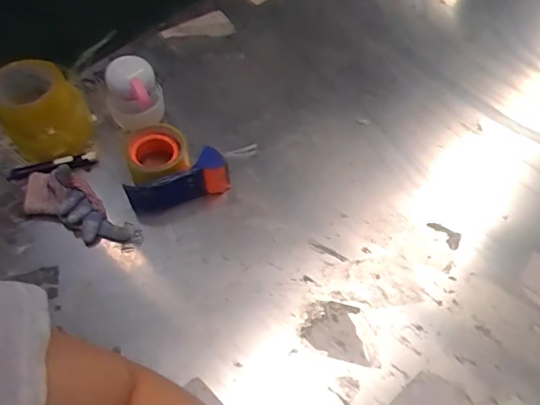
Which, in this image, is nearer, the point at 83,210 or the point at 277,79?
the point at 83,210

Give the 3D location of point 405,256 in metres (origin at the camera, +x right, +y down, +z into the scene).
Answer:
(0.186, 0.074, 0.678)

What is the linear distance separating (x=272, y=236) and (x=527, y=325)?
0.35 meters

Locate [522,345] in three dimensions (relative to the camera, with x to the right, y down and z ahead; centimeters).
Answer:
(32.4, 18.4, 63.4)

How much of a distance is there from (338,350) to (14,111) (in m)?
0.51

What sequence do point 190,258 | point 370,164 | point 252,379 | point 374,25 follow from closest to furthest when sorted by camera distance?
point 252,379, point 190,258, point 370,164, point 374,25

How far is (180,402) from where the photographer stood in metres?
0.36

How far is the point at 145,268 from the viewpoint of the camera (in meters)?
0.64

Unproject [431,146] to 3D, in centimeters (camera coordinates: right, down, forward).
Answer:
(25.4, -8.9, 77.8)

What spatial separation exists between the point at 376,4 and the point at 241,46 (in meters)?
0.32

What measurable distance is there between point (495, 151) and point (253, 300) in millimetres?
440

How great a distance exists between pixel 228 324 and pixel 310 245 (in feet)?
0.50

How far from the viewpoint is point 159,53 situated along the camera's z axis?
778 millimetres

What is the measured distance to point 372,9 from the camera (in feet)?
3.15

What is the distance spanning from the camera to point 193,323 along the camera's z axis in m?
0.61

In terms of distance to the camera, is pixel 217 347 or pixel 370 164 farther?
pixel 370 164

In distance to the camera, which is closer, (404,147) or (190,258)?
(190,258)

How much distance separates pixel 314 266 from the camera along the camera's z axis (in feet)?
2.16

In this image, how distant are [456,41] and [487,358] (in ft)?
2.31

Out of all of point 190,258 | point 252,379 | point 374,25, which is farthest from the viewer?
point 374,25

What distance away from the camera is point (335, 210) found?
703 mm

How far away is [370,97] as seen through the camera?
81.5cm

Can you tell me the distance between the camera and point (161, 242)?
2.143ft
